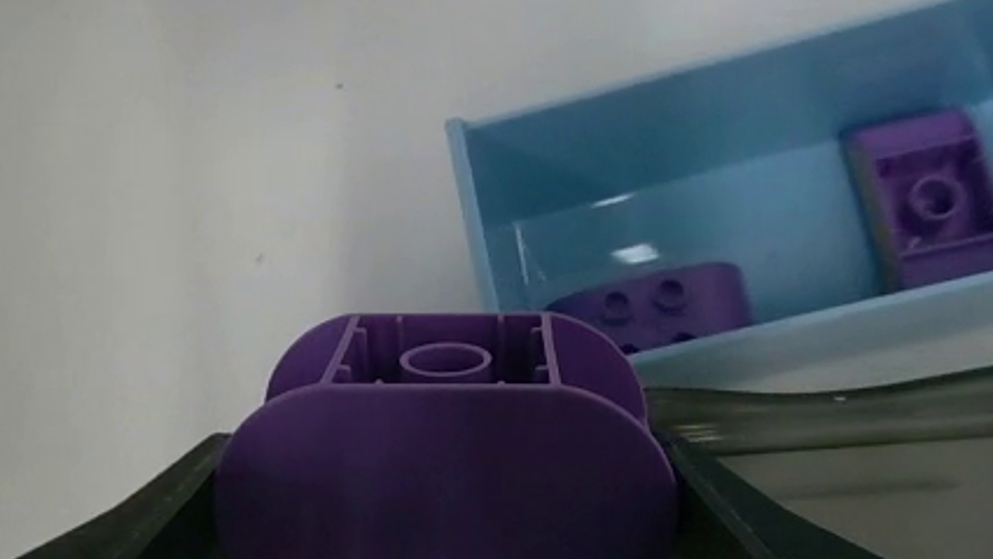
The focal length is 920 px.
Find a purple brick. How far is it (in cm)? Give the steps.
Pixel: (921, 171)
Endpoints: (870, 216), (991, 180)
Size in the image = sqrt((991 - 870)**2 + (216 - 180)**2) = 126 px
Real size ~ 3.4 cm
Depth = focal length * real size / size in the image = 920 * 3.4 / 126 = 24.8 cm
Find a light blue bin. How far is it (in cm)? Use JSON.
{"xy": [713, 160], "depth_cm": 29.1}
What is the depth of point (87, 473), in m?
0.319
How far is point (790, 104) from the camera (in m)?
0.264
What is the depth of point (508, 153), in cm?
25.8
